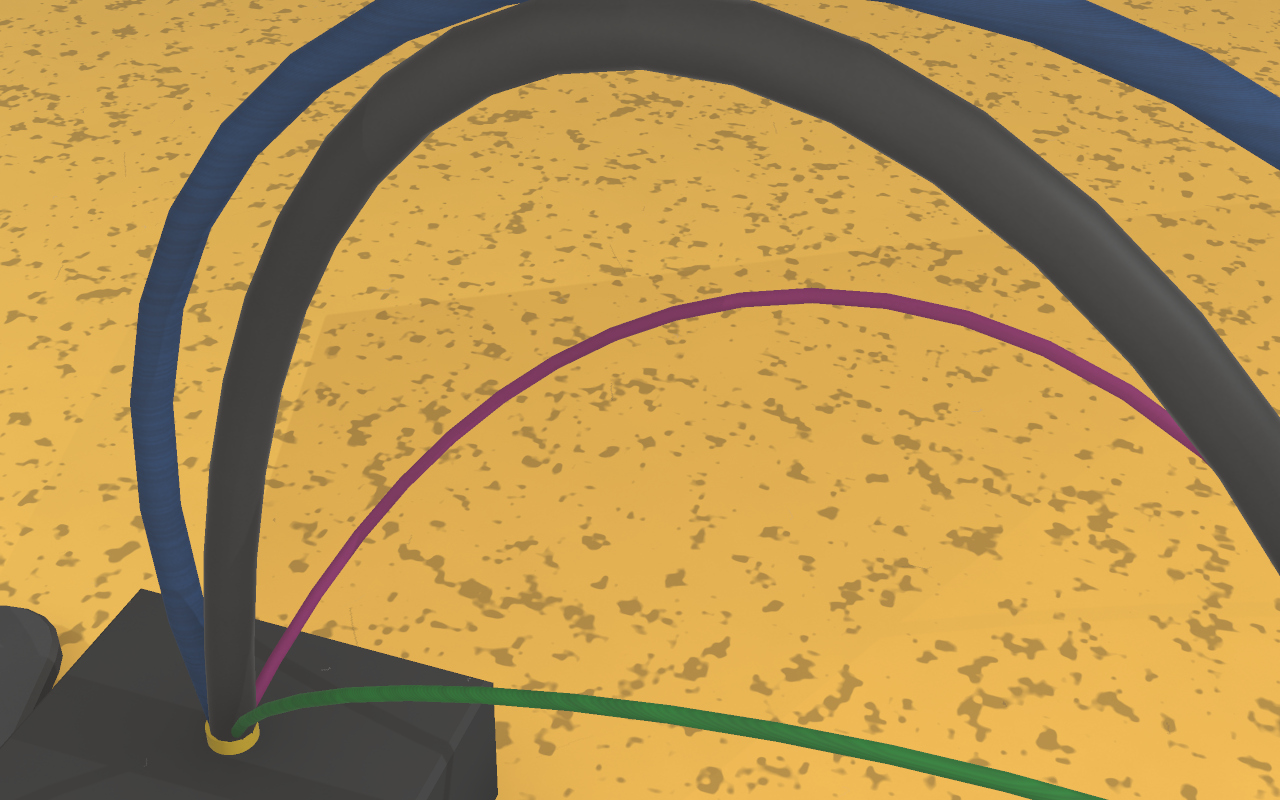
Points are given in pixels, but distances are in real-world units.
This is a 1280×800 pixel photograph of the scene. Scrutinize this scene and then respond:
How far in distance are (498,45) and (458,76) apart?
1.1 cm

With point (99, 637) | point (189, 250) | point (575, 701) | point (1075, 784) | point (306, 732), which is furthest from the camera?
point (1075, 784)

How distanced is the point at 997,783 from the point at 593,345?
18.7 cm

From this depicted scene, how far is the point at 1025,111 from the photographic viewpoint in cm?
92.4

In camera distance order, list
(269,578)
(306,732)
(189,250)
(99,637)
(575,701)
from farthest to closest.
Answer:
(269,578) > (99,637) > (306,732) > (189,250) > (575,701)

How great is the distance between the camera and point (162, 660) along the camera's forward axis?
46.7 cm

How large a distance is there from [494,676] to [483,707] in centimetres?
7.8

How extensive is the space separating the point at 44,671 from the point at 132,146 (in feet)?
1.36

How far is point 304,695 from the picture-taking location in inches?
14.22

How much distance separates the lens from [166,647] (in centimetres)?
47.2

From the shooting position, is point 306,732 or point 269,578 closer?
point 306,732

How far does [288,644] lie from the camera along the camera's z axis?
449mm

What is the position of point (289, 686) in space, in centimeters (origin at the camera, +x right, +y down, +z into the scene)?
(-10.3, 8.4, 46.0)

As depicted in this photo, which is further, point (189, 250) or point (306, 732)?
point (306, 732)

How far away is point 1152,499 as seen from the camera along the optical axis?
62.8 cm

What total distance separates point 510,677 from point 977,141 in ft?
1.15

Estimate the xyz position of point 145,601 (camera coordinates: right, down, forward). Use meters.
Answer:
(-0.155, 0.063, 0.488)

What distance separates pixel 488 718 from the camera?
469mm

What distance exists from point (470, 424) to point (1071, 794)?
221 mm

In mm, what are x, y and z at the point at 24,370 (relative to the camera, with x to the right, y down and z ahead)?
(-269, -13, 682)

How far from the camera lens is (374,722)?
0.45 metres

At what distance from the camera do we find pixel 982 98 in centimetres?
93.7

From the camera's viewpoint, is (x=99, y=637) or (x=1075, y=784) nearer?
(x=99, y=637)
